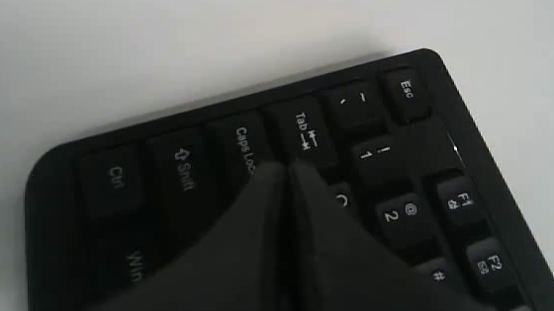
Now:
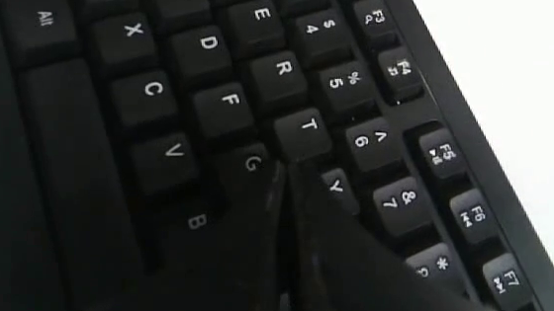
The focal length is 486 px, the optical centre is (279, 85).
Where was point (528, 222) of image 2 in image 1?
out of view
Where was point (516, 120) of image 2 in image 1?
out of view
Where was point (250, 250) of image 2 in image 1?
on the gripper
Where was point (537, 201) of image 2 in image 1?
out of view
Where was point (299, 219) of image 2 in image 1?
on the gripper
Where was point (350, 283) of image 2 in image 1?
on the gripper
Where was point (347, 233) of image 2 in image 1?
on the gripper
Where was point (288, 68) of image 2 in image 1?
out of view
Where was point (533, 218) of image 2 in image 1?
out of view
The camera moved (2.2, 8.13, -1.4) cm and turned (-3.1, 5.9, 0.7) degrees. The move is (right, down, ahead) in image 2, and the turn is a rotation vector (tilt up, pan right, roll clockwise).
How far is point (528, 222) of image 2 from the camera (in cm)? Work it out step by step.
Same point in image 1: out of view, so can't triangulate
Estimated depth ≈ 14.5 cm
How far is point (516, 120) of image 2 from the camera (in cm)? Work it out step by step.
Same point in image 1: out of view, so can't triangulate
Estimated depth ≈ 17.9 cm
